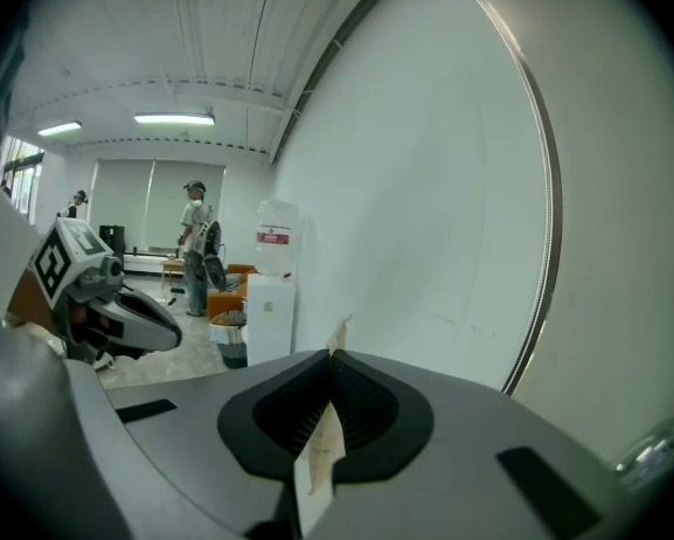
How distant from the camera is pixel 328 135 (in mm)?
864

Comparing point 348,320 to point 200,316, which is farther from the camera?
point 200,316

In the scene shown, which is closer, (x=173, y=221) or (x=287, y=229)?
(x=287, y=229)

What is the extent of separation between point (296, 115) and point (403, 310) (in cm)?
261.6

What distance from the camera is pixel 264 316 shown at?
3.263 ft

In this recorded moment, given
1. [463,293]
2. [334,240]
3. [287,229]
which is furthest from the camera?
[287,229]

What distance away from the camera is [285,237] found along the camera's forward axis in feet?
3.29

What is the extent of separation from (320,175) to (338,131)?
258 millimetres

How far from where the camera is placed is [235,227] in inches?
128.83

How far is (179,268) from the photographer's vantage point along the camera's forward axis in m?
2.48

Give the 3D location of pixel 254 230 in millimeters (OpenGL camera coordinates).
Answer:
(-1727, 805, -3414)

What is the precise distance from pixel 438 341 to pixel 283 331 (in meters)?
0.96

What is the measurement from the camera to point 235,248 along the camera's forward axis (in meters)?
3.33

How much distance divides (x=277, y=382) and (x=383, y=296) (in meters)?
0.40

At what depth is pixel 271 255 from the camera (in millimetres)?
1010

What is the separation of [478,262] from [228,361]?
165.1 centimetres

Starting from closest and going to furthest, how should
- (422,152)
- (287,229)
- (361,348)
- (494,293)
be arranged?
(494,293), (422,152), (361,348), (287,229)

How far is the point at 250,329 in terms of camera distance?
38.51 inches

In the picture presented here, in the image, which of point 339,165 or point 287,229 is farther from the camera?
point 287,229

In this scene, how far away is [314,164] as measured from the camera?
1.03 m

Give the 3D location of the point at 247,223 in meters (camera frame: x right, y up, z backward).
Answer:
(-1.863, 0.944, -3.344)

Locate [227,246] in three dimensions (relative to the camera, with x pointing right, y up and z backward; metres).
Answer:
(-2.259, 0.477, -3.265)

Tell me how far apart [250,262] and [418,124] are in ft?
12.22
